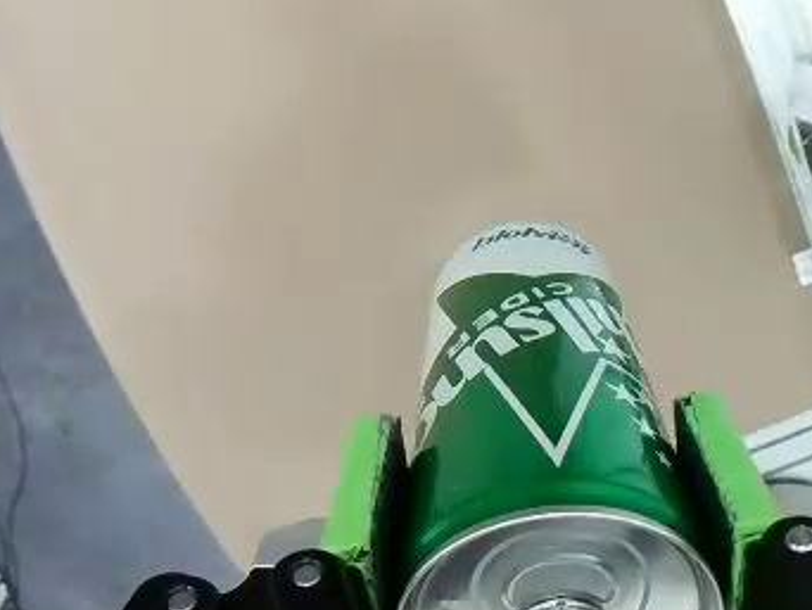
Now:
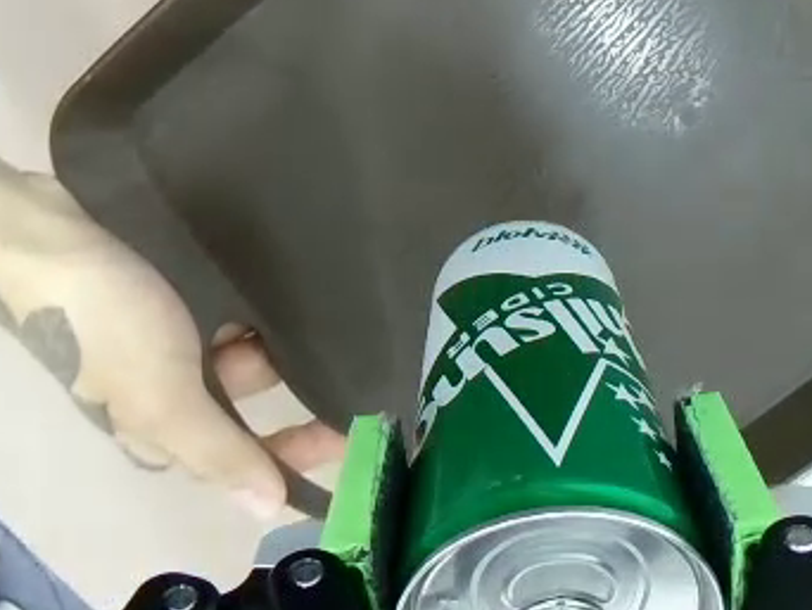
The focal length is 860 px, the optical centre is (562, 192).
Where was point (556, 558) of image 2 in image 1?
moved
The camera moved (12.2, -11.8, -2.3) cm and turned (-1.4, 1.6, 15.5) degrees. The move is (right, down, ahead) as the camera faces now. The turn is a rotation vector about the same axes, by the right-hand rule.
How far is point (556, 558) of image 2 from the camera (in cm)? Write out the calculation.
Match in image 1: it moved, so can't triangulate
Depth ≈ 12.0 cm
